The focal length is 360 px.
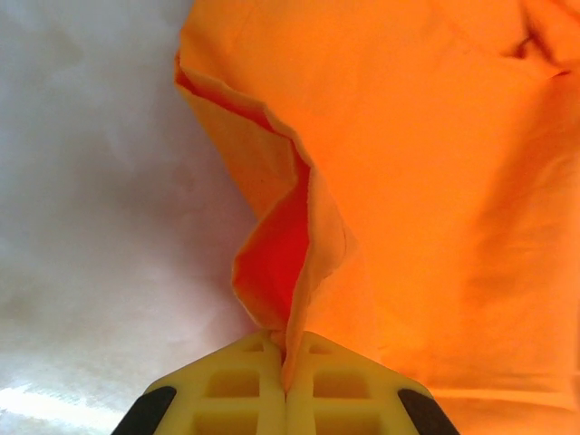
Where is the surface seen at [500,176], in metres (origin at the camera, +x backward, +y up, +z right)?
(-0.213, 0.027, 0.131)

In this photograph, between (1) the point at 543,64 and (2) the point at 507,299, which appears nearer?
(2) the point at 507,299

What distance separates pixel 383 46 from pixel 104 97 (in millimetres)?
125

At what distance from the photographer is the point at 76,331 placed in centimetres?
11.9

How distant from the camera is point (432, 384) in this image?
0.613 feet

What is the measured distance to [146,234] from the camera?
0.127 meters

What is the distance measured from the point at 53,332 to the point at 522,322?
22.1 cm

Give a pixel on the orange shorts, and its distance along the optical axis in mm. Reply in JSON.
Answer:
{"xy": [426, 181], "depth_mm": 190}

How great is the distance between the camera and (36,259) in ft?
0.367

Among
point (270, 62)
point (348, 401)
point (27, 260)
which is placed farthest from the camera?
point (270, 62)

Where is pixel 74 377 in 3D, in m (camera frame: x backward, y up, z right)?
(-0.120, -0.053, -0.071)

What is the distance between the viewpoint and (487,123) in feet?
0.687

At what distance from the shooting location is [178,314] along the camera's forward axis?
13.6cm

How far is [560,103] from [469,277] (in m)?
0.122

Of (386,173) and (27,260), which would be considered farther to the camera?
(386,173)

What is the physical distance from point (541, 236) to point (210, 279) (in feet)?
0.607

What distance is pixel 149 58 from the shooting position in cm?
12.3

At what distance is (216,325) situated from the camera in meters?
0.144
